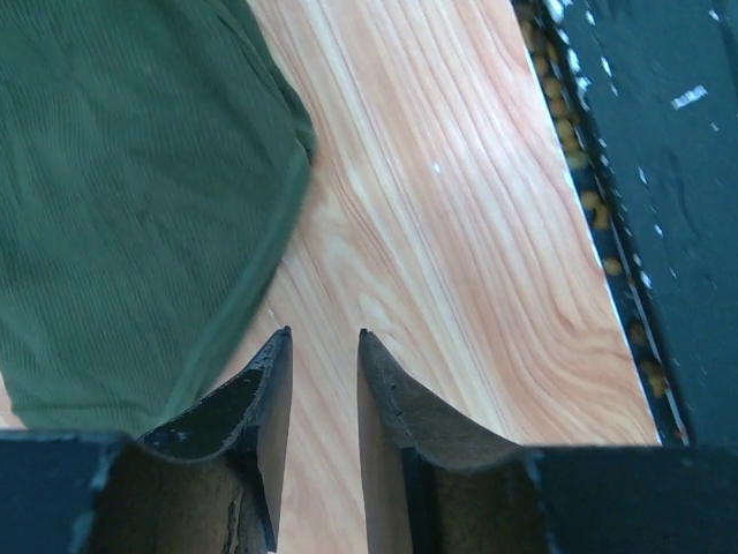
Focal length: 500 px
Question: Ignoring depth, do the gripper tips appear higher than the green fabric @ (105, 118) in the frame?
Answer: No

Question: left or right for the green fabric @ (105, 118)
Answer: Left

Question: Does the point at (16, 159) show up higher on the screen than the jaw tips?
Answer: Yes

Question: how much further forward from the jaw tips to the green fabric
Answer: 0.074 m

